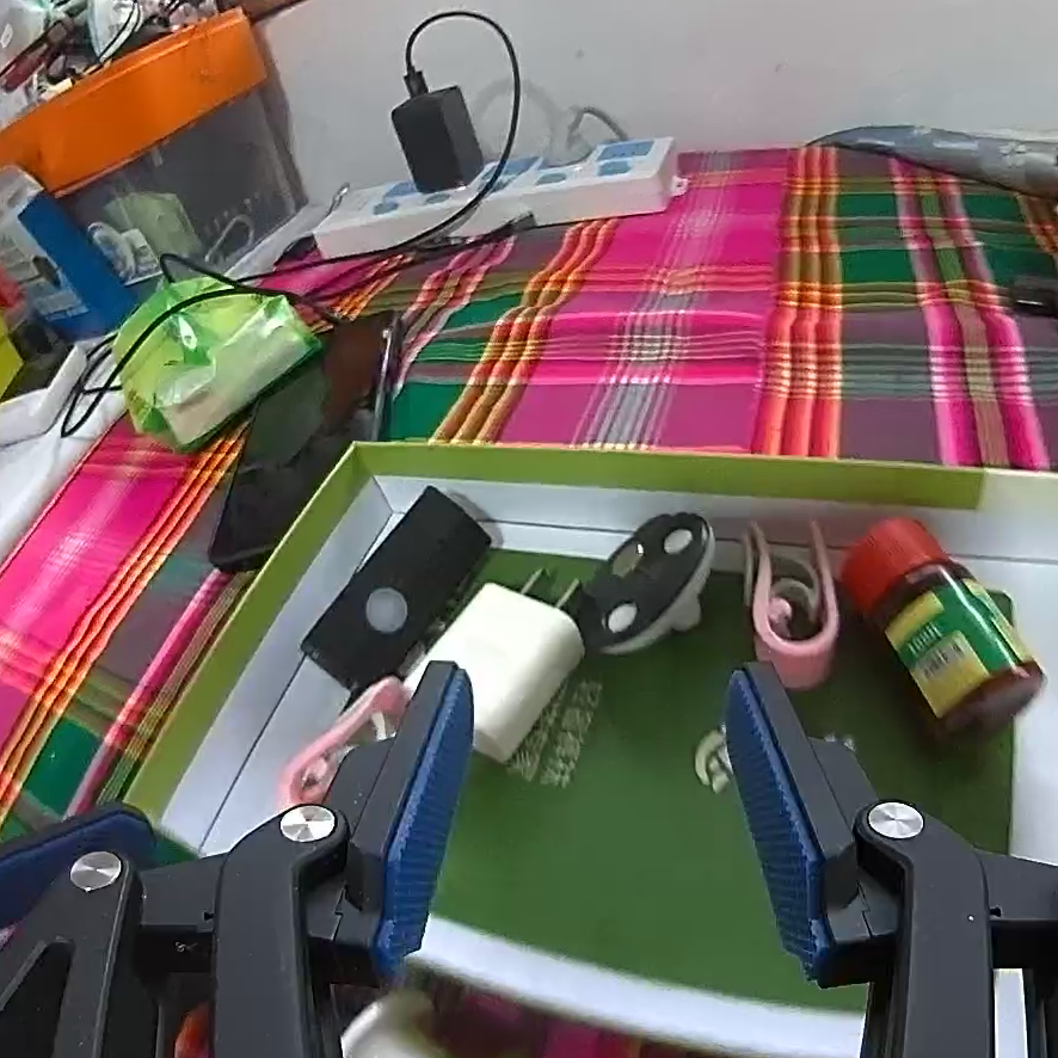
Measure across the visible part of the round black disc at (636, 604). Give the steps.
True size: about 4.6 cm
Edge pixels: (586, 654), (712, 531)
Apparent size = sqrt((712 - 586)^2 + (654 - 531)^2) = 176 px
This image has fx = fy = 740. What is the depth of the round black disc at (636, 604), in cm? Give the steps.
Distance = focal length * true size / apparent size = 740 * 4.6 / 176 = 19.3 cm
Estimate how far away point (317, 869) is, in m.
0.071
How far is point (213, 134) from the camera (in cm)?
49.7
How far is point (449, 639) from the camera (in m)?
0.191
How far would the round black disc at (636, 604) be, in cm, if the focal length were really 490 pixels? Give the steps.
Distance = focal length * true size / apparent size = 490 * 4.6 / 176 = 12.8 cm
